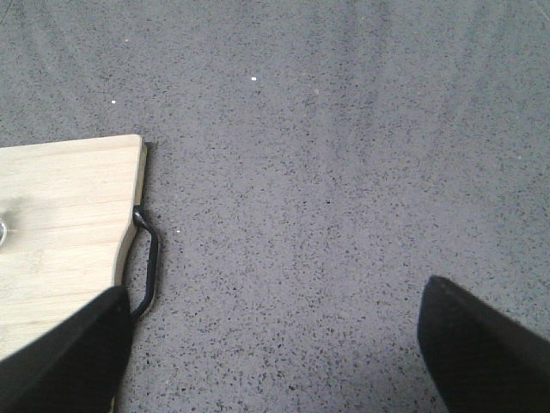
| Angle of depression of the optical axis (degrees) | 56 |
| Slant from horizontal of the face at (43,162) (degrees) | 0 |
